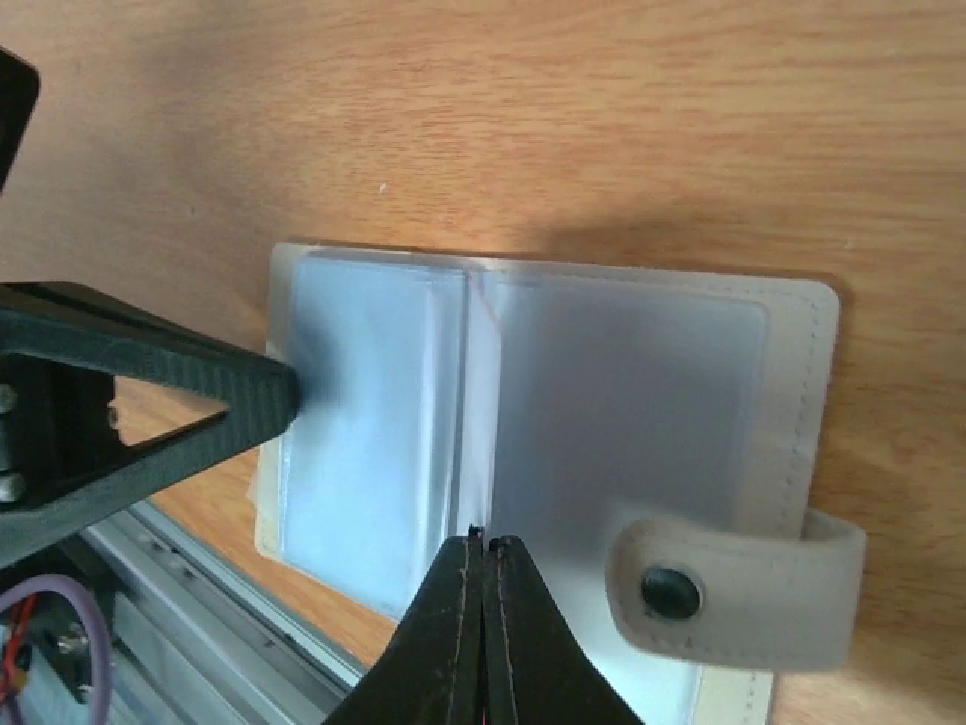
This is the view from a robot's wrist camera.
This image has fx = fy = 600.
My fingers vs the card holder near (615, 416): how far apart, left to right? Tell me briefly. Probably 27 millimetres to the right.
10 millimetres forward along the gripper axis — would that still leave it short of the card holder near (615, 416)? (yes/no) yes
